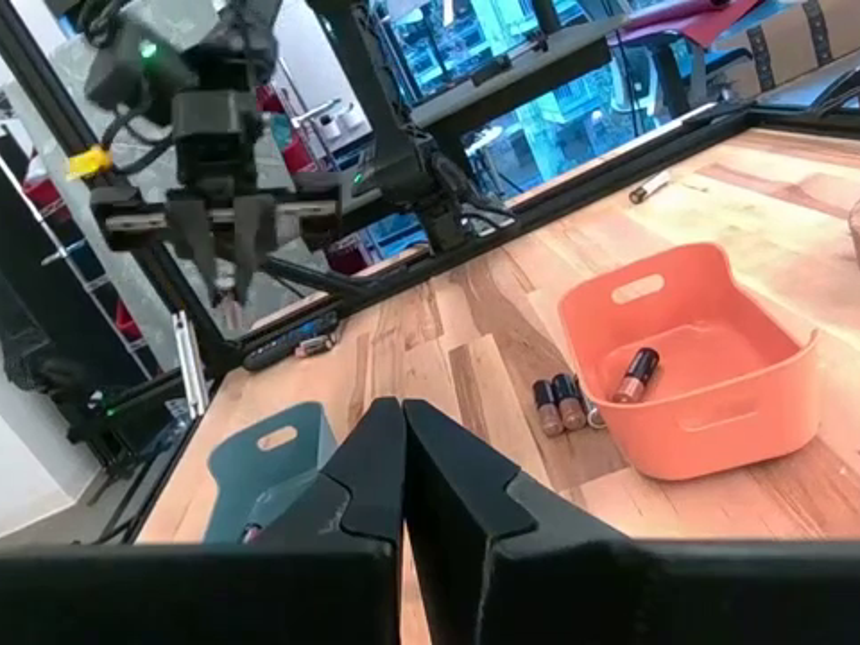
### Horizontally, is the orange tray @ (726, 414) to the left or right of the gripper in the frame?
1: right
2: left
1: right

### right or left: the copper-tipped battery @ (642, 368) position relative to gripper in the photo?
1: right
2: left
1: right

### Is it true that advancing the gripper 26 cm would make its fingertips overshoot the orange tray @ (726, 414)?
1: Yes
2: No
1: Yes

